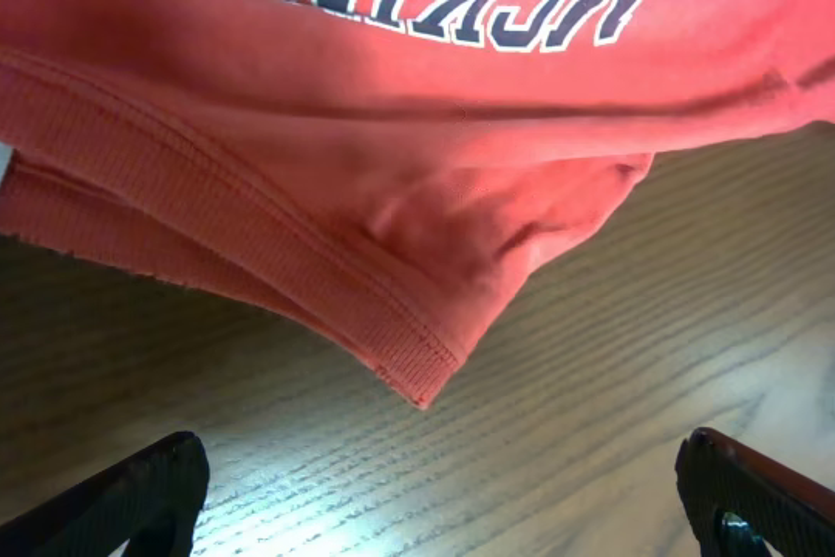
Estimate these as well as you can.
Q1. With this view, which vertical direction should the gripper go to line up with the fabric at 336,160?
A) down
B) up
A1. B

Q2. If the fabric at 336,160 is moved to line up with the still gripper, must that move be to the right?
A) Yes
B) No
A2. A

